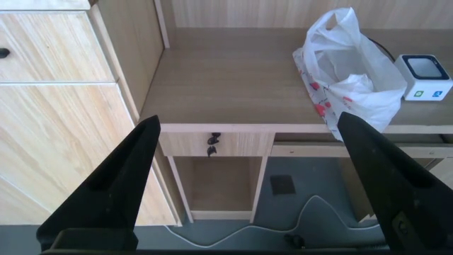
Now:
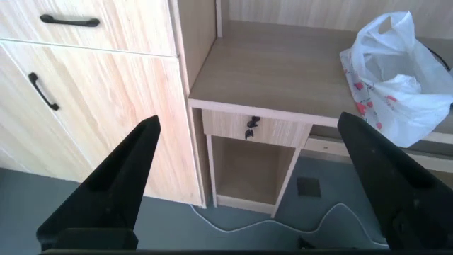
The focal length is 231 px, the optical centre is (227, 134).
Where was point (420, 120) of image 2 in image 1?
[376, 118]
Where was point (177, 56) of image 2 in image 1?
[115, 80]
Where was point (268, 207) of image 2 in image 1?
[245, 214]
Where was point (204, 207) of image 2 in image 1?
[180, 225]
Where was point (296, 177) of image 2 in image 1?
[269, 176]
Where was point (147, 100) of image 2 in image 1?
[92, 130]
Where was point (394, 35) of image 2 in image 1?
[341, 31]
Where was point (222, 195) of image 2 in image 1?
[197, 211]
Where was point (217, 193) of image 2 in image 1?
[191, 209]
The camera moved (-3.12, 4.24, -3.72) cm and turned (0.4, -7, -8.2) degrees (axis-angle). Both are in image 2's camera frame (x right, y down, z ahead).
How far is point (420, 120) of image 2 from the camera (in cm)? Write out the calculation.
In image 1: (376, 118)
Lens distortion: small
With the camera's turn undone = (376, 118) rotated by (-0.4, 7, 8.2) degrees = (420, 144)
Parallax in y = 144 - 120 = 24 px
Pixels from centre = 144 - 134 = 10 px
Depth = (focal length * move down - pixels from centre * move ahead) / parallax = (231 * 4.24 - 10 * (-3.72)) / 24 = (979.44 - (-37.2)) / 24 = 1016.64 / 24 = 42.4 cm
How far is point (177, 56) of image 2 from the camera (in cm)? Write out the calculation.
In image 1: (115, 80)
Lens distortion: small
With the camera's turn undone = (115, 80) rotated by (-0.4, 7, 8.2) degrees = (156, 71)
Parallax in x = 156 - 177 = -21 px
Pixels from centre = 156 - 227 = -71 px
Depth = (focal length * move right - pixels from centre * move ahead) / parallax = (231 * (-3.12) - (-71) * (-3.72)) / (-21) = (-720.72 - 264.12) / (-21) = -984.84 / (-21) = 46.9 cm
